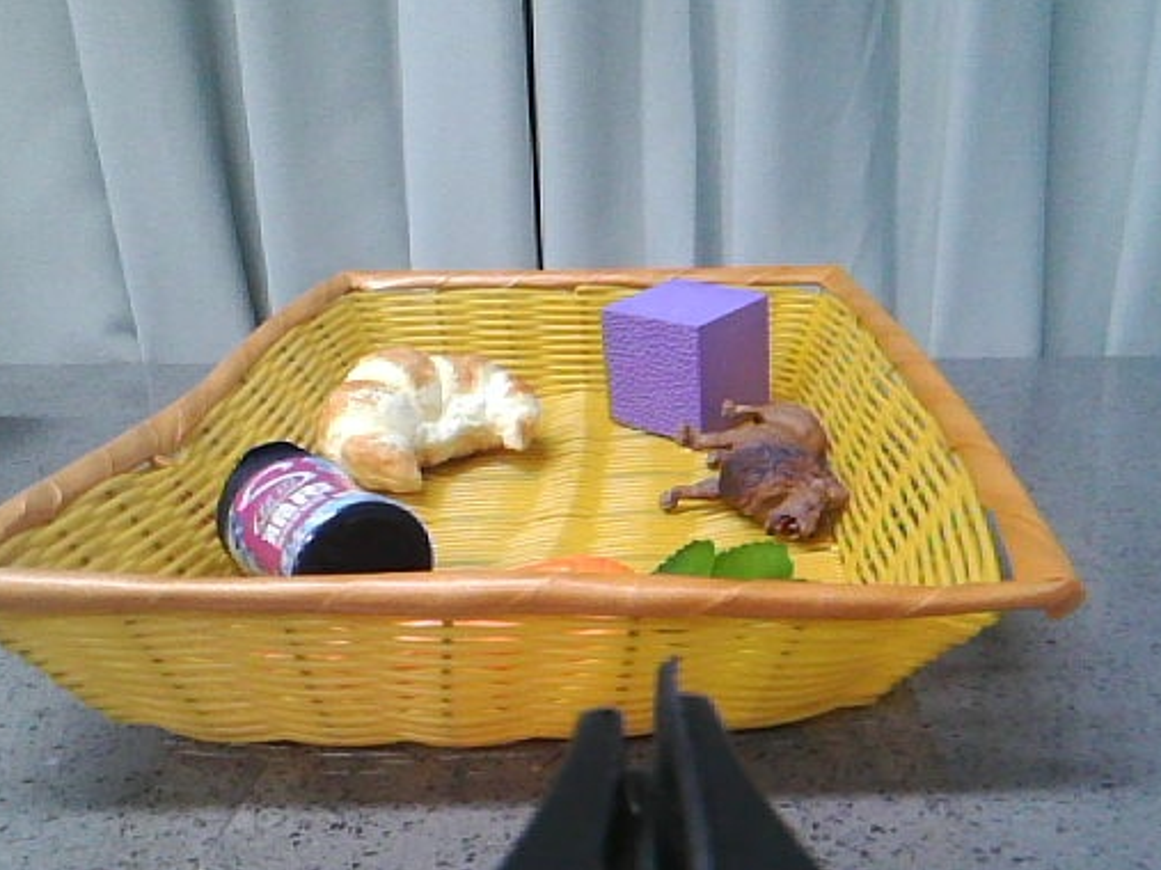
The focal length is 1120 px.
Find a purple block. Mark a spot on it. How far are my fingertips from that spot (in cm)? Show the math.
Where the fingertips would meet: at (656, 791), depth ≈ 11.7 cm
Purple block: at (685, 353), depth ≈ 52.1 cm
Forward = object depth - fingertip depth = 52.1 - 11.7 = 40.4 cm
Right of the fingertips ≈ 2.4 cm
Down from the fingertips ≈ -9.1 cm
Total distance = √(forward² + right² + down²) = √(40.4² + 2.4² + (-9.1)²) = 41.5 cm
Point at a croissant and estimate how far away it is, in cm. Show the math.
Pixel: (424, 410)
Opposite edges: (397, 349), (440, 462)
Apparent size = √((440 - 397)² + (462 - 349)²) = 121 px
Real size ≈ 5.6 cm
Depth = focal length · real size / apparent size = 1120 · 5.6 / 121 = 51.8 cm
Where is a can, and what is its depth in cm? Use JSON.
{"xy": [317, 520], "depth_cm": 34.6}
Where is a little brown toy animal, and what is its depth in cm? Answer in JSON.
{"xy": [772, 472], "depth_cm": 43.9}
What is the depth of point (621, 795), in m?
0.09
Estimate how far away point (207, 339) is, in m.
0.79
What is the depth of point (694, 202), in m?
0.72
